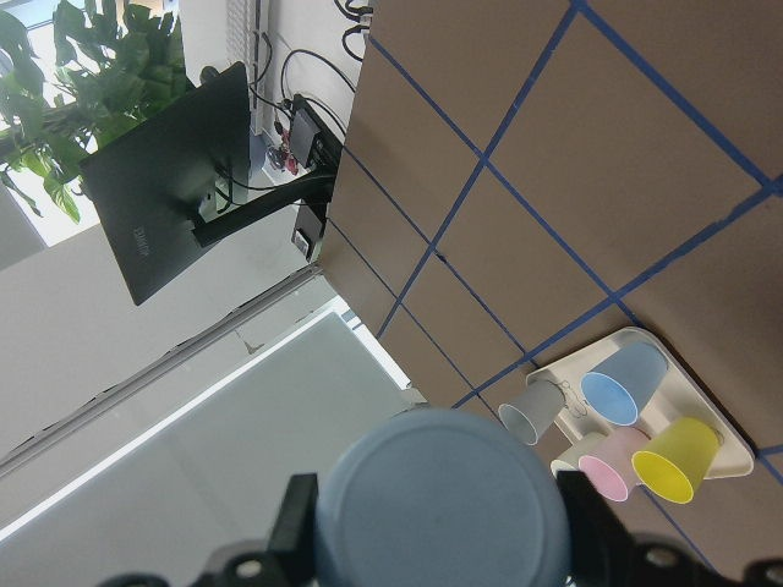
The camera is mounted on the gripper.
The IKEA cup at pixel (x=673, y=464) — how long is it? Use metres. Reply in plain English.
I'd say 0.103 m.
